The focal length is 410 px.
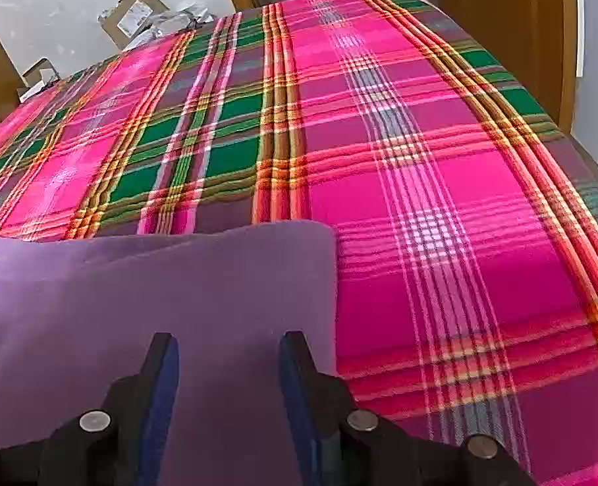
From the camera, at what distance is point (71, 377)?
0.462 feet

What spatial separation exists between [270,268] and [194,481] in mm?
84

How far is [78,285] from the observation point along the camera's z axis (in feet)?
0.576

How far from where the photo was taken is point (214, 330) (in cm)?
14.3

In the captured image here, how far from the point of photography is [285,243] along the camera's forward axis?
6.50 inches

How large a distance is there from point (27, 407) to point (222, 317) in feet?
0.317

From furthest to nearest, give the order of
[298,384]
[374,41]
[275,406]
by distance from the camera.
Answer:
[374,41] → [275,406] → [298,384]

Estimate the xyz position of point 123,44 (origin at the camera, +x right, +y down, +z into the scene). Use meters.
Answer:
(-0.567, -0.676, 1.146)

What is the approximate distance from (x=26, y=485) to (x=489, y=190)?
210 millimetres

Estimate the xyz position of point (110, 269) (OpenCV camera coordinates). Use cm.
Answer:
(-8.9, 1.3, 17.8)

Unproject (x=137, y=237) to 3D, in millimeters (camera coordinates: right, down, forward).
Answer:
(-83, -3, 198)

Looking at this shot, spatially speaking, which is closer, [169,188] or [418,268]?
[418,268]

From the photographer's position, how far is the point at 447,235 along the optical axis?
174mm

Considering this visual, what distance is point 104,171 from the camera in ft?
0.982

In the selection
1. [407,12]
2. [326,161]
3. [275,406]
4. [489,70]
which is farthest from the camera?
[407,12]

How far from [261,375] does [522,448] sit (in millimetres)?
93

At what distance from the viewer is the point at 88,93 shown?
49.4 centimetres

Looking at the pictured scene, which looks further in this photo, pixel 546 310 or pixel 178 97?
pixel 178 97

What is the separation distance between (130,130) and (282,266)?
26.5 centimetres

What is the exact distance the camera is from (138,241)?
0.195 meters

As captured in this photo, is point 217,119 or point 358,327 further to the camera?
point 217,119

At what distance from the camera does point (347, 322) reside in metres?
0.156

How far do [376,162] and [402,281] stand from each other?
0.271ft
